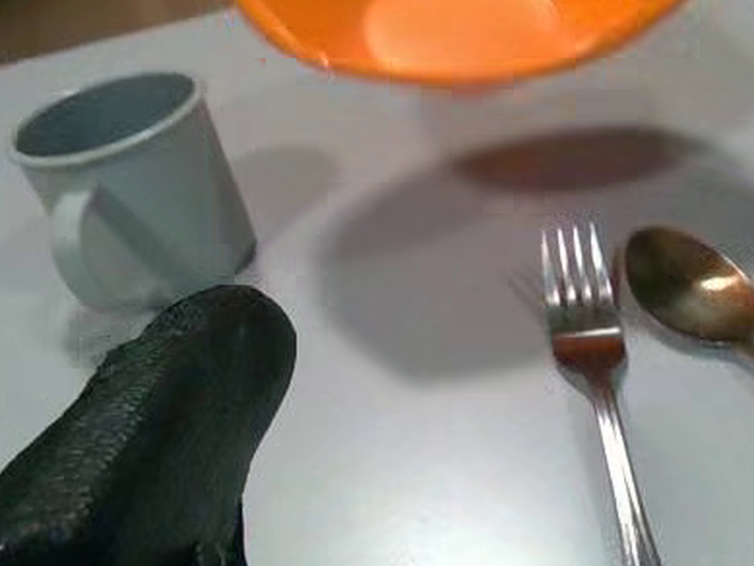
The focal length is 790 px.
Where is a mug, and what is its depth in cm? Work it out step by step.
Position in the image: (123, 159)
Opposite edges: (51, 221), (225, 161)
Size in the image = √((225 - 51)² + (221 - 161)²) = 184 px
True size ≈ 7.4 cm
Depth = focal length · true size / size in the image = 790 · 7.4 / 184 = 31.8 cm
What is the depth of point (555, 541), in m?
0.225
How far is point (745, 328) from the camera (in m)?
0.269
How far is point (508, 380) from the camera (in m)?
0.276
